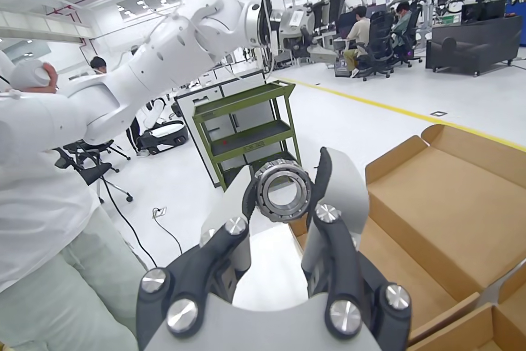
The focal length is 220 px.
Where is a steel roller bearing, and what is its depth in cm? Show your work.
Position in the image: (282, 168)
Endpoints: (281, 158), (286, 222)
Apparent size = sqrt((286 - 281)**2 + (222 - 158)**2) = 64 px
Actual size ~ 3.5 cm
Depth = focal length * actual size / apparent size = 220 * 3.5 / 64 = 12.0 cm
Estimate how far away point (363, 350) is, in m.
0.050
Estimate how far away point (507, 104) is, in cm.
179.0
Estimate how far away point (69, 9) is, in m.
5.266
